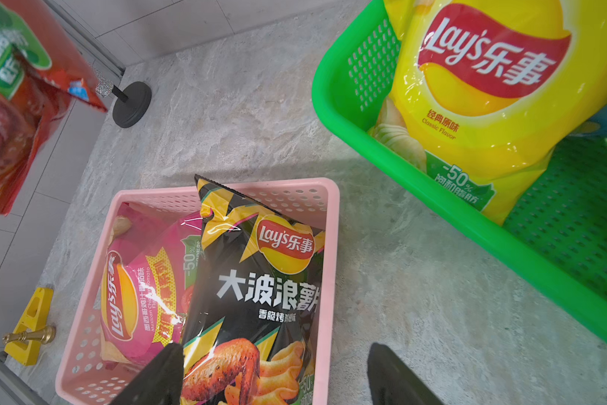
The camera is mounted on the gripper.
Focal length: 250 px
| approach-axis distance from fingertips to the green basket at (561, 239) | 12.5 centimeters |
| TCP vertical move in camera frame for the yellow bag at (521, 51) | Up |
| the yellow bag horizontal side vs hand | Right |
| the pink basket at (306, 199) approach depth from the gripper tips | 19.3 centimeters |
| required lateral move for the pink basket at (306, 199) | Right |
